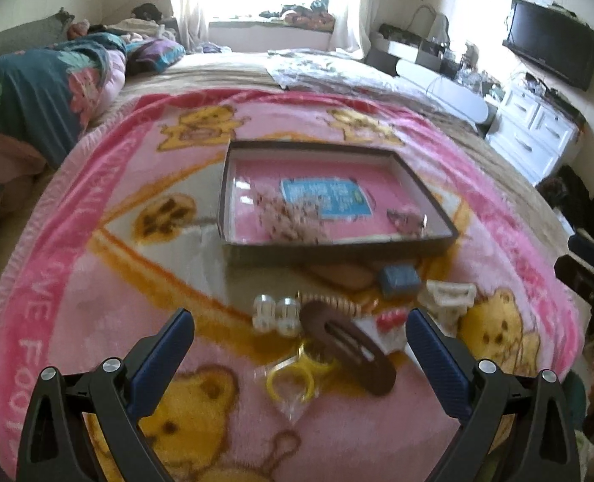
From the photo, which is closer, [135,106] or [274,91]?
[135,106]

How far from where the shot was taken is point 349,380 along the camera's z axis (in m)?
0.20

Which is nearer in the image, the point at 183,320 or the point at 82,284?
the point at 183,320

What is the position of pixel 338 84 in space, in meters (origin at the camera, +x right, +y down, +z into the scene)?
(0.148, -0.565, 0.810)

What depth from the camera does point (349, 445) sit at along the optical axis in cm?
15.7

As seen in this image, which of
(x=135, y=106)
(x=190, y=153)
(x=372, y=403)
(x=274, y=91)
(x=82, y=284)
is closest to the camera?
(x=372, y=403)

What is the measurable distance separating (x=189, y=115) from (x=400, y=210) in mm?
511

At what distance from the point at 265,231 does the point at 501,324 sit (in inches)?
12.73

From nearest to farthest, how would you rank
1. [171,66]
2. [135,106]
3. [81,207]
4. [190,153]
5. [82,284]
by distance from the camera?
[82,284]
[81,207]
[190,153]
[135,106]
[171,66]

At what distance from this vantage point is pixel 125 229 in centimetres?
29.5

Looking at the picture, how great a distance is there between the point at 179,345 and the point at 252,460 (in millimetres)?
133

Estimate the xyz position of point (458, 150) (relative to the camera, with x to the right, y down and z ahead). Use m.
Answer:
(0.459, -0.260, 0.608)

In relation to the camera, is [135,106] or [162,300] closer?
[162,300]

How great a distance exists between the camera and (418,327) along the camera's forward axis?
9.7 cm

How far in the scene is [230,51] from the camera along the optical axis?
1.89 m

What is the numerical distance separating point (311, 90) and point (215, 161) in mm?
489

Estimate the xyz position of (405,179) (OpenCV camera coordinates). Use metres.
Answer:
(0.191, -0.109, 0.423)

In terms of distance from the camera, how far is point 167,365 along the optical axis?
80 millimetres

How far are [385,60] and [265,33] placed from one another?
1265mm

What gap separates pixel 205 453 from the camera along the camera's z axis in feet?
0.46

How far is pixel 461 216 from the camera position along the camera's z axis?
0.40 metres

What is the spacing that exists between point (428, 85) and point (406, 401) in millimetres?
2218

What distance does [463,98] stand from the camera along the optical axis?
1357 mm
